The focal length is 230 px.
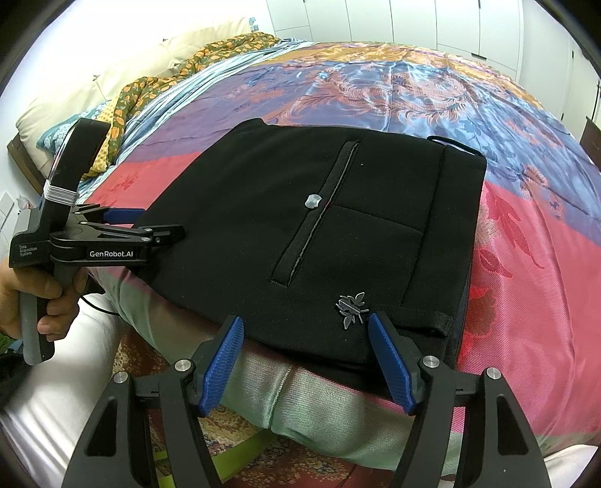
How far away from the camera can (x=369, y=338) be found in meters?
0.107

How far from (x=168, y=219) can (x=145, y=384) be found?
0.186m

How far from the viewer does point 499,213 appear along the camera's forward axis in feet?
0.536

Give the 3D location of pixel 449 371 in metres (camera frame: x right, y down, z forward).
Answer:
(0.051, 0.040, 0.063)

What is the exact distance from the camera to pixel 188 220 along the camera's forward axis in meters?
0.195

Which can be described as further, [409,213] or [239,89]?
[239,89]

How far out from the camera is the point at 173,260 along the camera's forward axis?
17.2cm

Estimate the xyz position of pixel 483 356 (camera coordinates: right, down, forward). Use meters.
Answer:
(0.112, 0.062, 0.102)

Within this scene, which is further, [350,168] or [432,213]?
[350,168]

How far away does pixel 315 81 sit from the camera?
1.453 ft

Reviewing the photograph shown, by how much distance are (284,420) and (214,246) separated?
132 millimetres

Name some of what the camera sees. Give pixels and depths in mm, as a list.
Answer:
- patterned rug (262,451): 356 mm
- crumpled orange-and-green cloth (157,89): 595 mm
- metal leaf emblem (353,304): 118 mm
- pants (319,233): 139 mm
- pale button (312,200): 152 mm

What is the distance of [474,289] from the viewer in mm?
130

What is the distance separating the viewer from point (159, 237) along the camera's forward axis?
0.170 metres

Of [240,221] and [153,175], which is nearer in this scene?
[240,221]

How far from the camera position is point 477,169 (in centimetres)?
12.3

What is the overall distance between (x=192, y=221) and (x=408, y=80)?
56.6 centimetres

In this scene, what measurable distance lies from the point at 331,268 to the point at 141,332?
20.5 cm
